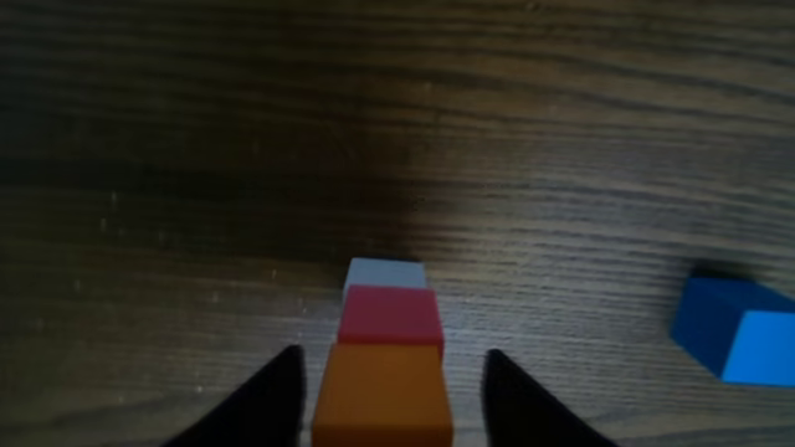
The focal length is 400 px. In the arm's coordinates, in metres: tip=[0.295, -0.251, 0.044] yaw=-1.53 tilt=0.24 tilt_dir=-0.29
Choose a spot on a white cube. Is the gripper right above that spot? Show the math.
White cube: pixel (384, 273)
Spot straight below the gripper: (387, 287)
Gap right in the picture ≈ -0.001 m
Gap up in the picture ≈ 0.009 m
Picture right, in the arm's axes = (cos(yaw), sin(yaw)) = (cos(-1.53), sin(-1.53)) = (0.041, -0.999)
Picture up, in the arm's axes = (-sin(yaw), cos(yaw)) = (0.999, 0.041)
Move = gap right · picture right + gap up · picture up = -0.001 · (0.041, -0.999) + 0.009 · (0.999, 0.041) = (0.009, 0.001) m
Target = tip + move = (0.295, -0.251) + (0.009, 0.001) = (0.304, -0.250) m
Distance to move = √(0.009² + 0.001²) = 0.009 m
Lined up (within 0.02 m)? 0.009 < 0.02, so yes
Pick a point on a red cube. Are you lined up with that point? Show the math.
Red cube: pixel (390, 318)
Spot straight below the gripper: (387, 287)
Gap right in the picture ≈ 0.000 m
Gap up in the picture ≈ 0.011 m, after correcting for the viewing angle (in raw pixels, the point is below the landing spot)
Picture right, in the arm's axes = (cos(yaw), sin(yaw)) = (cos(-1.53), sin(-1.53)) = (0.041, -0.999)
Picture up, in the arm's axes = (-sin(yaw), cos(yaw)) = (0.999, 0.041)
Move = gap right · picture right + gap up · picture up = 0.000 · (0.041, -0.999) + 0.011 · (0.999, 0.041) = (0.011, 0.000) m
Target = tip + move = (0.295, -0.251) + (0.011, 0.000) = (0.306, -0.251) m
Distance to move = √(0.011² + 0.000²) = 0.011 m
Lined up (within 0.02 m)? 0.011 < 0.02, so yes
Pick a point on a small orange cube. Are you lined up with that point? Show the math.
Small orange cube: pixel (380, 396)
Spot straight below the gripper: (387, 287)
Gap right in the picture ≈ -0.002 m
Gap up in the picture ≈ 0.009 m, after correcting for the viewing angle (in raw pixels, the point is below the landing spot)
Picture right, in the arm's axes = (cos(yaw), sin(yaw)) = (cos(-1.53), sin(-1.53)) = (0.041, -0.999)
Picture up, in the arm's axes = (-sin(yaw), cos(yaw)) = (0.999, 0.041)
Move = gap right · picture right + gap up · picture up = -0.002 · (0.041, -0.999) + 0.009 · (0.999, 0.041) = (0.009, 0.002) m
Target = tip + move = (0.295, -0.251) + (0.009, 0.002) = (0.304, -0.249) m
Distance to move = √(0.009² + 0.002²) = 0.009 m
Lined up (within 0.02 m)? 0.009 < 0.02, so yes
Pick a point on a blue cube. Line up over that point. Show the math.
Blue cube: pixel (735, 329)
Spot straight below the gripper: (387, 287)
Gap right in the picture ≈ 0.109 m
Gap up in the picture ≈ -0.004 m
Picture right, in the arm's axes = (cos(yaw), sin(yaw)) = (cos(-1.53), sin(-1.53)) = (0.041, -0.999)
Picture up, in the arm's axes = (-sin(yaw), cos(yaw)) = (0.999, 0.041)
Move = gap right · picture right + gap up · picture up = 0.109 · (0.041, -0.999) + (-0.004) · (0.999, 0.041) = (0.000, -0.109) m
Target = tip + move = (0.295, -0.251) + (0.000, -0.109) = (0.295, -0.360) m
Distance to move = √(0.000² + (-0.109)²) = 0.109 m
Lined up to begin with (within 0.02 m)? 0.109 ≥ 0.02, so no
